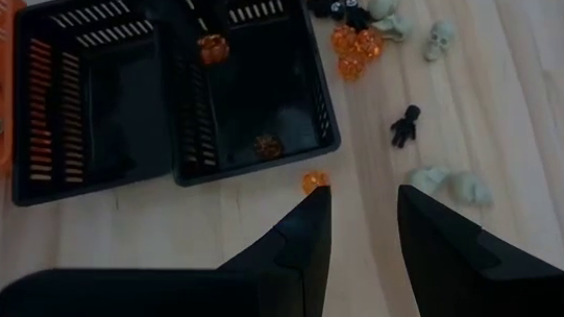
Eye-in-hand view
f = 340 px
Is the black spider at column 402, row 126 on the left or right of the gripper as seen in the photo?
right
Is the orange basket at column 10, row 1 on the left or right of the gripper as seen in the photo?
left
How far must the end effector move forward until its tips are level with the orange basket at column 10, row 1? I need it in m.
around 0.18 meters
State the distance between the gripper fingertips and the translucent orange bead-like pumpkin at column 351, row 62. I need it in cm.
around 20 centimeters
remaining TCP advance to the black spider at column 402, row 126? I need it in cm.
around 16 centimeters
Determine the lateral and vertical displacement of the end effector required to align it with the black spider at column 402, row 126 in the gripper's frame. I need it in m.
right: 0.05 meters, down: 0.03 meters
